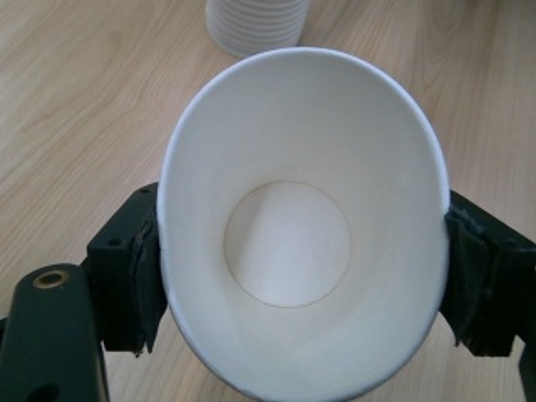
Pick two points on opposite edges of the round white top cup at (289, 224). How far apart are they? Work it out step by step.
True size: about 6.7 cm
Edge pixels: (159, 224), (443, 224)
Apparent size = 443 - 159 = 284 px
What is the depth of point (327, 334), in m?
0.10
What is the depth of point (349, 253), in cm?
13.7
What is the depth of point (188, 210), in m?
0.10
